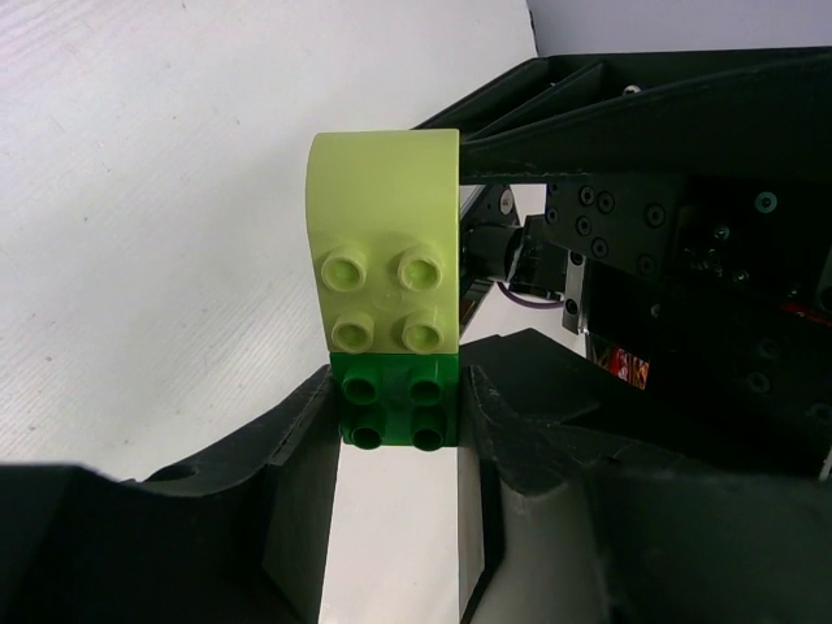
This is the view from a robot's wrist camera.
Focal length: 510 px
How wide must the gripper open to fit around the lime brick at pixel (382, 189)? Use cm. The lime brick at pixel (382, 189) is approximately 3.1 centimetres in width.
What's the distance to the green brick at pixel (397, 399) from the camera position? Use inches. In camera coordinates, the green brick at pixel (397, 399) has a depth of 5.0 inches.
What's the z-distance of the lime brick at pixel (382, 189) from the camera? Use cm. The distance between the lens and the lime brick at pixel (382, 189) is 10.3 centimetres.
